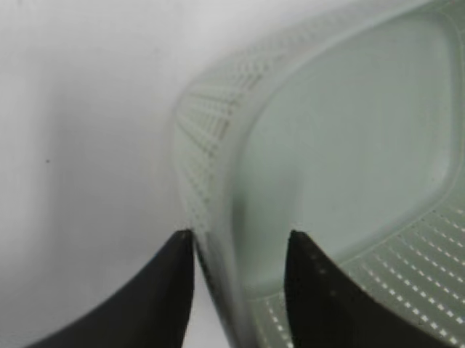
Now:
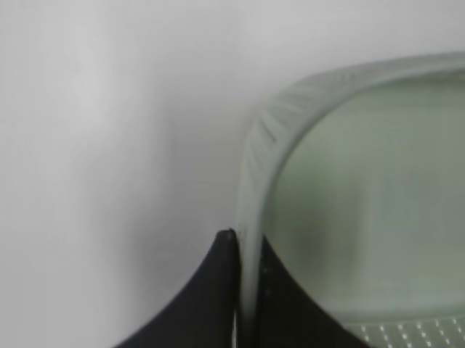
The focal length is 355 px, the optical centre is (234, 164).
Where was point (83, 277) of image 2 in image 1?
out of view
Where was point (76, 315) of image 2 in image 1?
out of view
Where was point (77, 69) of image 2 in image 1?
out of view
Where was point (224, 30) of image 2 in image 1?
out of view
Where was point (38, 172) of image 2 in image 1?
out of view
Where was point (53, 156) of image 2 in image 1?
out of view
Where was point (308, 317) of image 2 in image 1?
on the gripper
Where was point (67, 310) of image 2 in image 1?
out of view
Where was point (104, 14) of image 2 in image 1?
out of view
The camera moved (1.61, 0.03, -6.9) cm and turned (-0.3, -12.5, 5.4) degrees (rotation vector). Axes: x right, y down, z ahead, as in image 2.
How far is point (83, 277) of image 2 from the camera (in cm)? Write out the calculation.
Same point in image 1: out of view, so can't triangulate
Depth by eye ~ 21.7 cm
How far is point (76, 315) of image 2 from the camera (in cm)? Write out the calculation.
Same point in image 1: out of view, so can't triangulate
Depth by eye ~ 22.1 cm
